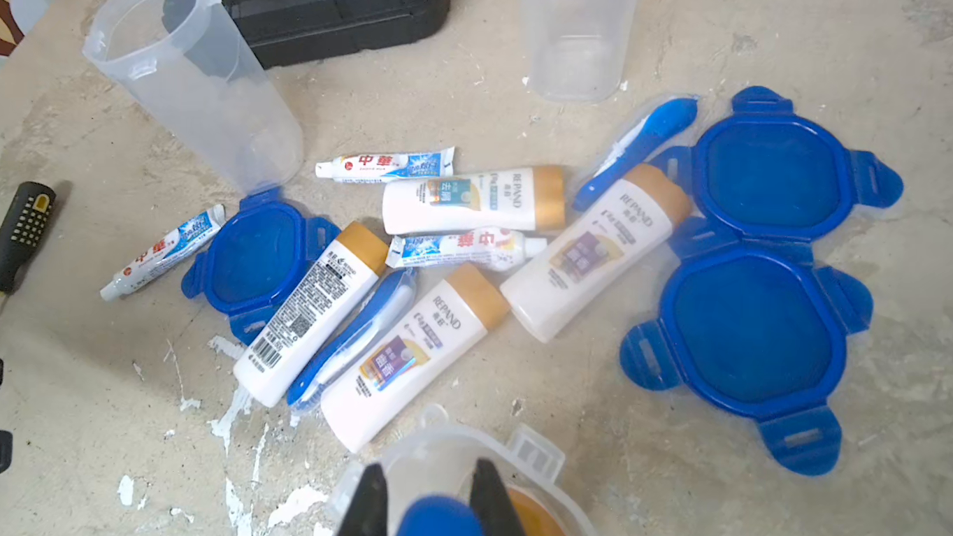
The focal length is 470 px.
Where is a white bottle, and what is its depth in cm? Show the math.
Pixel: (639, 212)
Edges: (519, 320), (672, 182)
Size in the image = sqrt((672 - 519)**2 + (320 - 182)**2) = 206 px
Actual size ~ 12.0 cm
Depth = focal length * actual size / size in the image = 470 * 12.0 / 206 = 27.4 cm
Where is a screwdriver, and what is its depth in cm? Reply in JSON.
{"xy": [19, 237], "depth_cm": 40.0}
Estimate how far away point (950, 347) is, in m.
0.234
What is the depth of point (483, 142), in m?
0.353
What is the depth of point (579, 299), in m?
0.265
